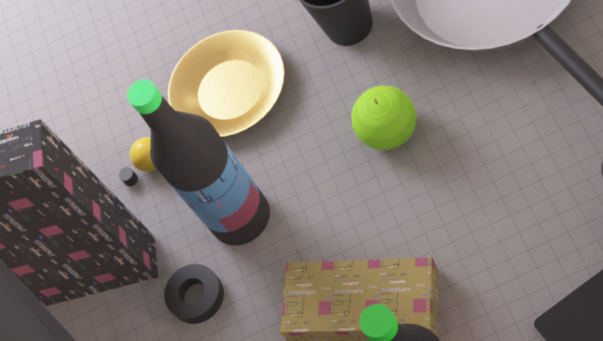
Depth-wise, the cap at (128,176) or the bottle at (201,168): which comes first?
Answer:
the bottle
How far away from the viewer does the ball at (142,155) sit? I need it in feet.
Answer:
5.1ft
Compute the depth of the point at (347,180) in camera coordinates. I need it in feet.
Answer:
4.9ft
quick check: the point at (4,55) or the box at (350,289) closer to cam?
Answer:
the box at (350,289)
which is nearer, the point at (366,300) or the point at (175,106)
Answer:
the point at (366,300)
